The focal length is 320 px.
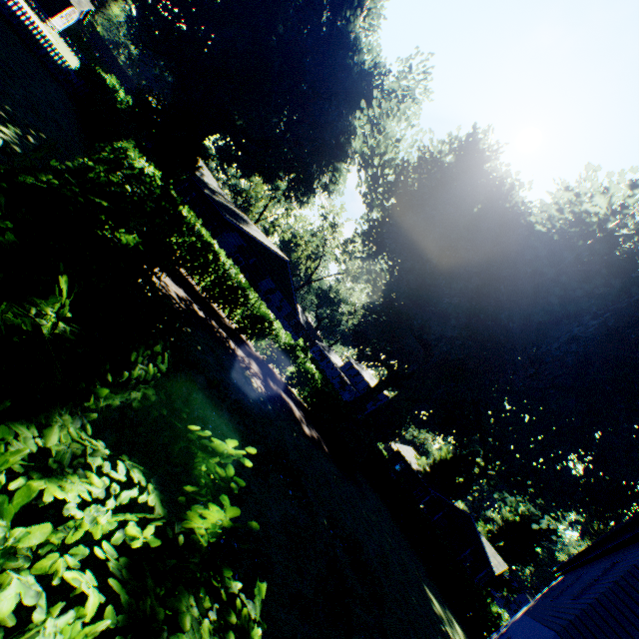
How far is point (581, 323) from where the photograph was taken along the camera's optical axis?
42.8 ft

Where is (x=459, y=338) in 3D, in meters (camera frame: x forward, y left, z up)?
(17.92, -7.87, -1.09)

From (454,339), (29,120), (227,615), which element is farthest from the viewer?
(454,339)

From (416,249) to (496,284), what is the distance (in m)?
4.34

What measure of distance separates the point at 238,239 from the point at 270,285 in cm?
525

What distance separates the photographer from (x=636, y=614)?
589 cm

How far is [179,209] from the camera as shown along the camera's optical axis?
13984mm

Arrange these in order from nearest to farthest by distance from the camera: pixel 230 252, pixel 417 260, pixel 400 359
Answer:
pixel 417 260 → pixel 230 252 → pixel 400 359

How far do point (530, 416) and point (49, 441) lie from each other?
74.6 feet

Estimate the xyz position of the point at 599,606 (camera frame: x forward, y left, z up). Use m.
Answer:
(6.11, -5.36, -5.49)

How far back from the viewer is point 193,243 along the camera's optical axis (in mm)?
14742

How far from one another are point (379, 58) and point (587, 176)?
2091 centimetres

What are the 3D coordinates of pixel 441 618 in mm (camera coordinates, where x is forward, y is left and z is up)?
(16609, -6358, -15545)

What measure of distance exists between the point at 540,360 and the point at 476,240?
25.5ft

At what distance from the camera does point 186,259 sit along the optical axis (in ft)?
49.1

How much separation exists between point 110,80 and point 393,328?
45.8 meters

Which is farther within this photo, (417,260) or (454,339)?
(454,339)

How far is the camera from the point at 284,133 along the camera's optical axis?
3231 cm

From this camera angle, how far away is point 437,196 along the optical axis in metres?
17.8

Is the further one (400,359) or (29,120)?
(400,359)

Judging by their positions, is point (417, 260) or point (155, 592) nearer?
point (155, 592)

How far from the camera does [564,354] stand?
13852mm

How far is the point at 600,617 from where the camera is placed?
603 cm
